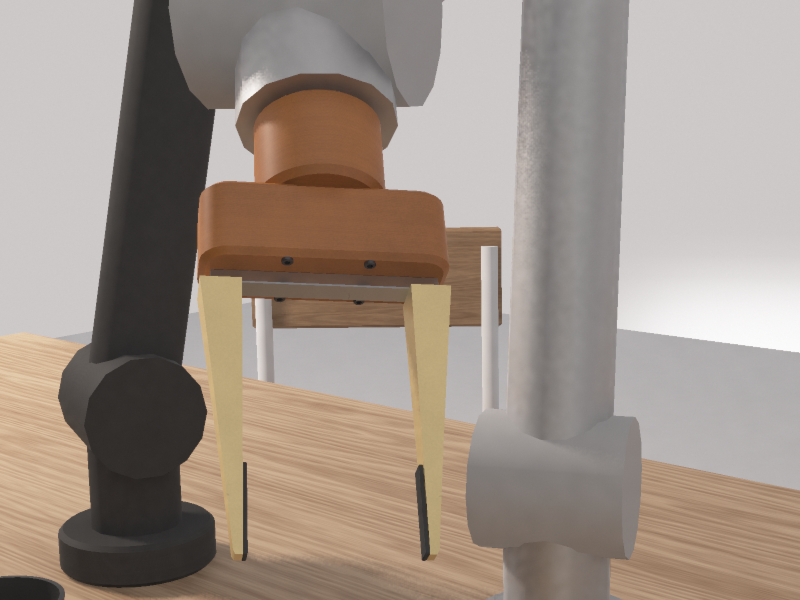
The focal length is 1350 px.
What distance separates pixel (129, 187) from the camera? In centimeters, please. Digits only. 108.1
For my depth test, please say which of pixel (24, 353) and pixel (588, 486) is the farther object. pixel (24, 353)
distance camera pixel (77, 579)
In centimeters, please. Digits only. 110.3
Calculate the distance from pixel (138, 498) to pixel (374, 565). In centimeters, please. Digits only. 20.4
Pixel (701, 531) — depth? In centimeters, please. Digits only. 119.8
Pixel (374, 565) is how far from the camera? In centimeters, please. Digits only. 113.2
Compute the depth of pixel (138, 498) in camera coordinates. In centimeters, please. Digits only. 110.6
